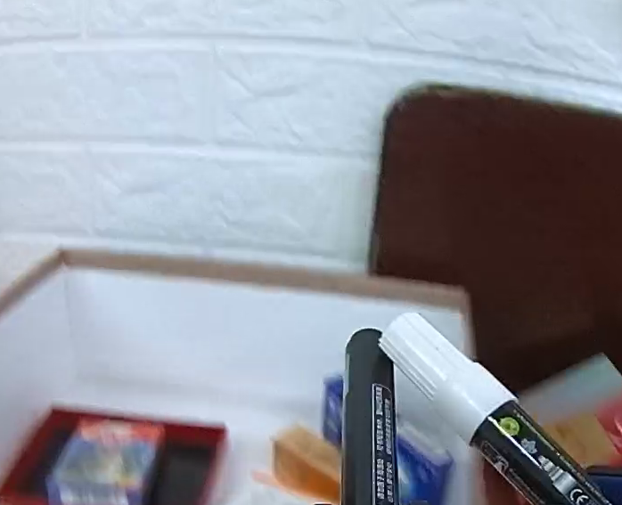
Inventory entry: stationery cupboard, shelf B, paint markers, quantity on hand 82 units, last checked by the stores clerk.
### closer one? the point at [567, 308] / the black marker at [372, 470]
The black marker at [372, 470]

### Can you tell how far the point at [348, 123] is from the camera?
~447 mm

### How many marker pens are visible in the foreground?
There are two marker pens in the foreground.

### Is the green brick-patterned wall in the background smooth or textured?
Textured, but the wall is white, not green.

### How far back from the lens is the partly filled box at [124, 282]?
~478 mm

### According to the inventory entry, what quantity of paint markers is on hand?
The inventory entry records 82 units of paint markers on hand.

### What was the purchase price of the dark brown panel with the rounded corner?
The price of the dark brown panel cannot be determined from the photo.

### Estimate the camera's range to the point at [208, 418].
~485 mm

